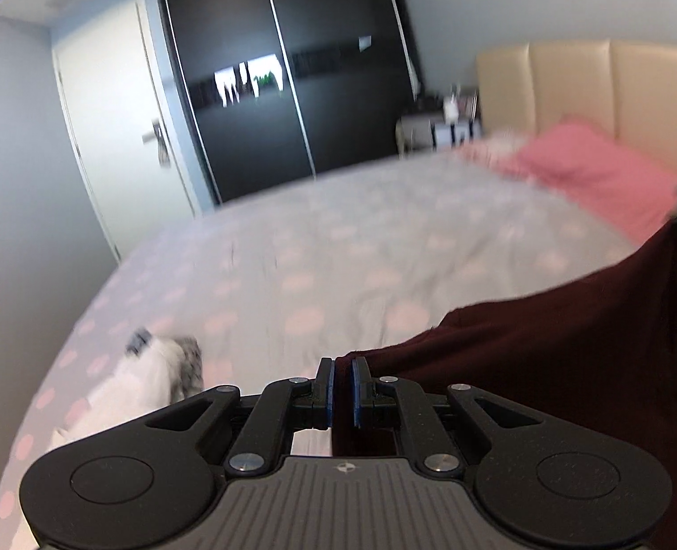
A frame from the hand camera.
What's the camera depth reading for the white door @ <112, 123>?
A: 56 feet
B: 6 feet
C: 26 feet
D: 13 feet
B
What's the camera depth reading for the pink pillow @ <610, 176>?
2 feet
What's the camera depth reading for the cluttered bedside table @ <446, 123>?
A: 5 feet
B: 1 foot
C: 3 feet
D: 2 feet
A
What's the camera depth reading for the spot at <287, 277>?
A: 2 feet
B: 4 feet
A
What's the camera depth reading for the dark sliding wardrobe @ <290, 87>?
A: 7 feet
B: 4 feet
A
What's the camera depth reading for the spot at <497, 32>?
A: 4 feet
B: 15 feet
C: 29 feet
D: 8 feet
A
